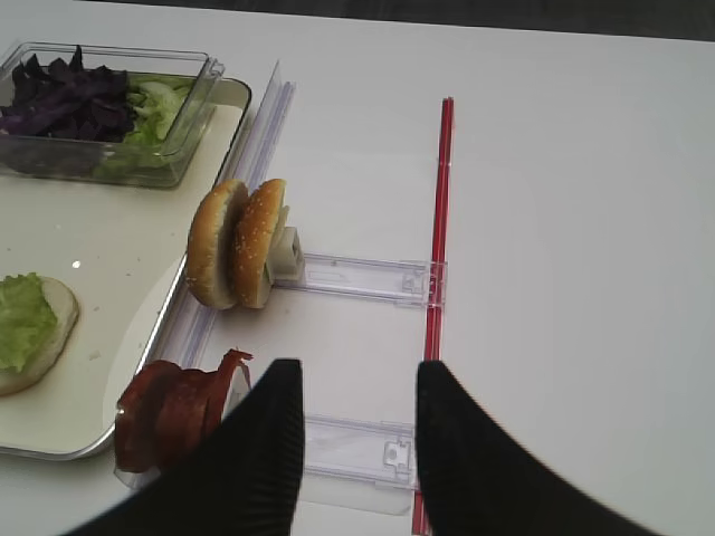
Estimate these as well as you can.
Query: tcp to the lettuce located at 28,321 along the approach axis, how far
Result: 22.1 cm
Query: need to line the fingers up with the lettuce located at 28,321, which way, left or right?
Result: left
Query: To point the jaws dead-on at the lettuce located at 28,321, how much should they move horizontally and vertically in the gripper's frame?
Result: left: 21.6 cm, then down: 10.1 cm
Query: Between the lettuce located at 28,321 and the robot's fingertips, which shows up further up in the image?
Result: the lettuce located at 28,321
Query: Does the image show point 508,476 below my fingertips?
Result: yes
